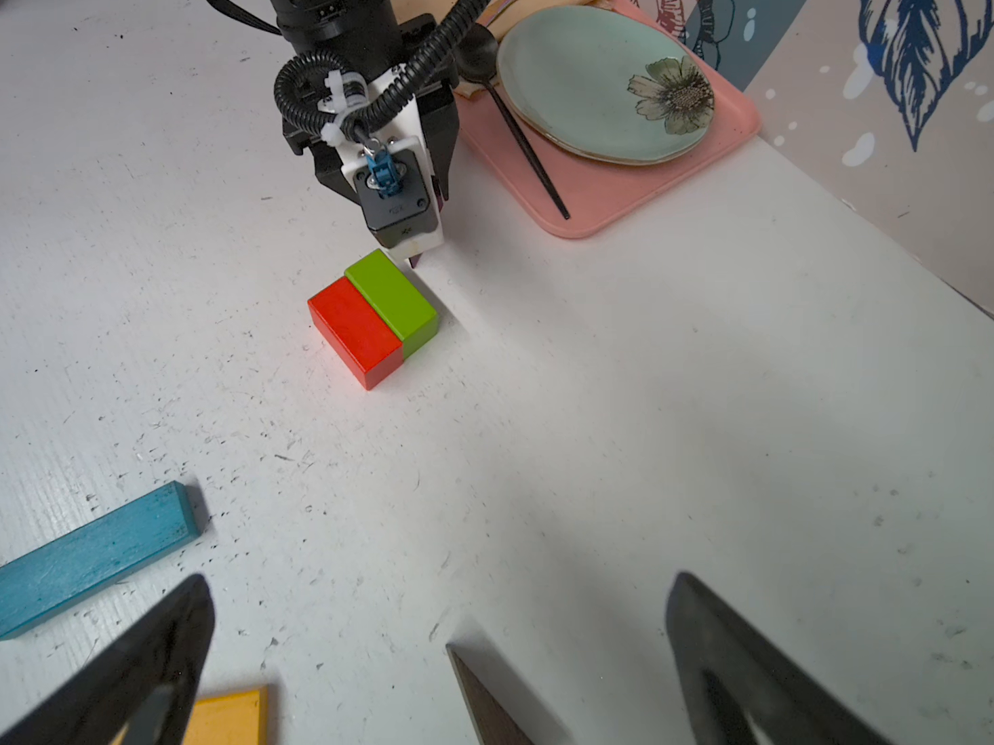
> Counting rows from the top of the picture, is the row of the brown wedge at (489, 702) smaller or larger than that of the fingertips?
The row number is larger for the brown wedge at (489, 702).
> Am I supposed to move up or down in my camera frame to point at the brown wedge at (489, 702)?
In image space, the end effector points at the brown wedge at (489, 702) after moving down.
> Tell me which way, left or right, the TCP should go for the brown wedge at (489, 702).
With the gripper as reference, the brown wedge at (489, 702) sits to the right.
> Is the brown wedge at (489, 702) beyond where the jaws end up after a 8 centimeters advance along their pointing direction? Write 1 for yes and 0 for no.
0
